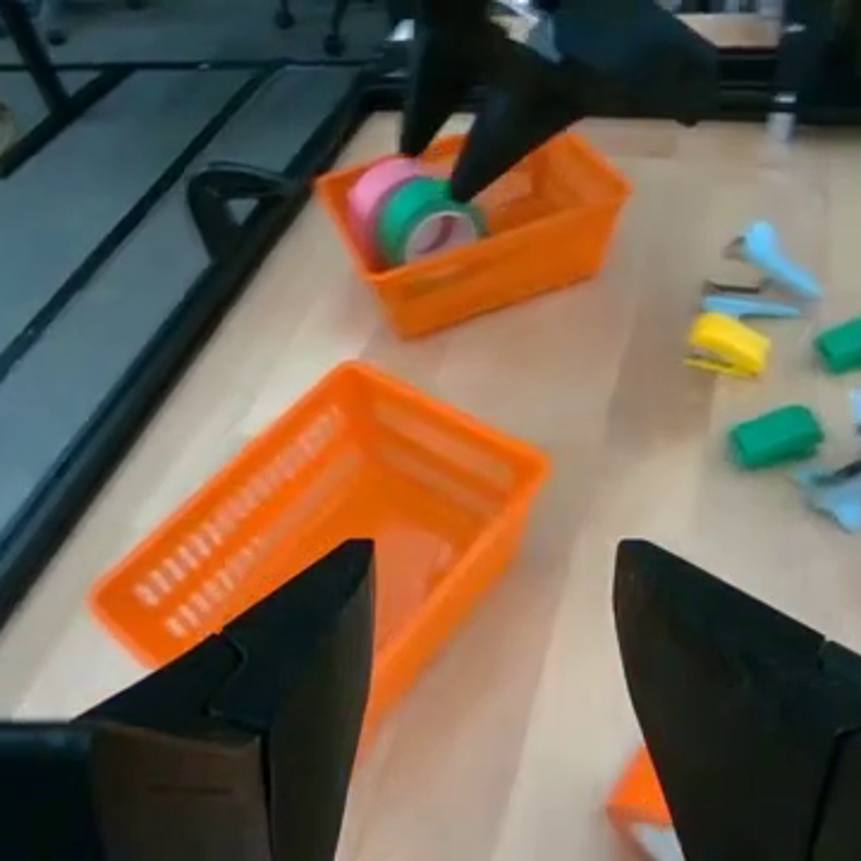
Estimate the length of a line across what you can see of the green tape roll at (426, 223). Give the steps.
Actual size ≈ 5.2 cm
Edges: (377, 231), (466, 203)
Apparent size = √((466 - 377)² + (231 - 203)²) = 93 px
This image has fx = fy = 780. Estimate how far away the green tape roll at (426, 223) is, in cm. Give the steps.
Depth = focal length · actual size / apparent size = 780 · 5.2 / 93 = 43.6 cm
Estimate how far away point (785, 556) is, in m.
0.322
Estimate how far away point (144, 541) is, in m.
0.303
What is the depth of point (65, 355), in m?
1.834
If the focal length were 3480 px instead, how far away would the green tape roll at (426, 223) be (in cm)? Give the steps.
Depth = focal length · actual size / apparent size = 3480 · 5.2 / 93 = 194.6 cm
